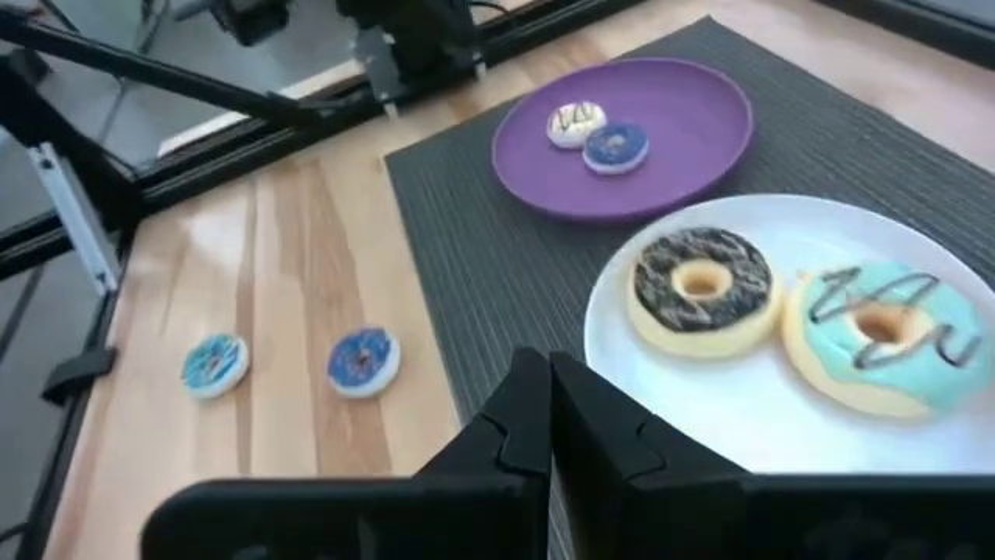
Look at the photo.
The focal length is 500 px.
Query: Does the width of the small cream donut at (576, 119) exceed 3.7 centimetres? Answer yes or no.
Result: yes
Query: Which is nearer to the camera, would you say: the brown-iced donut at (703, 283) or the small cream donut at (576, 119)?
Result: the brown-iced donut
